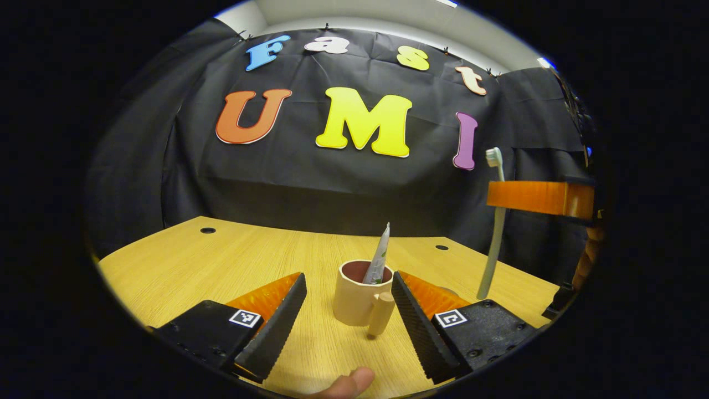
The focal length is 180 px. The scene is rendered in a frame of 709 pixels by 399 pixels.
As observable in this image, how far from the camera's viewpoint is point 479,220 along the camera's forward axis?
27.71 inches

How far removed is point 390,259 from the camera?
0.441 metres

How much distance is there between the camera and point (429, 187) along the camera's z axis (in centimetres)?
64.7

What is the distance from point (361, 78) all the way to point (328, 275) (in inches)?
30.19

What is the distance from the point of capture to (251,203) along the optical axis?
0.543 m

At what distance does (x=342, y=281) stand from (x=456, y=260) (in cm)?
43.1

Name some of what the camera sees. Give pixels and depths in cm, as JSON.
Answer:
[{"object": "pale wooden desk", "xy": [221, 266], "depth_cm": 25.7}]

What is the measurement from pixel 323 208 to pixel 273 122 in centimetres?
40.0

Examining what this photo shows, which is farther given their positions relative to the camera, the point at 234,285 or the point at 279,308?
the point at 234,285

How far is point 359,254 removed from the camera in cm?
45.8

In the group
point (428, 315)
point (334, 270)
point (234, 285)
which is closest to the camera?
point (428, 315)

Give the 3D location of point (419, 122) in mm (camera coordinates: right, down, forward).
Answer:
(268, -372, 603)

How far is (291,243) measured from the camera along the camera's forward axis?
464mm

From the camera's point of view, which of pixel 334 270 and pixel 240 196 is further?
pixel 240 196

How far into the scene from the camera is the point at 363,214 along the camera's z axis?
0.622m

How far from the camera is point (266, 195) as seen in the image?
0.549m

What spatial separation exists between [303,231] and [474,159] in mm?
803

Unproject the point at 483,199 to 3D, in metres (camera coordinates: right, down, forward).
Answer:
(0.636, -0.030, 0.683)
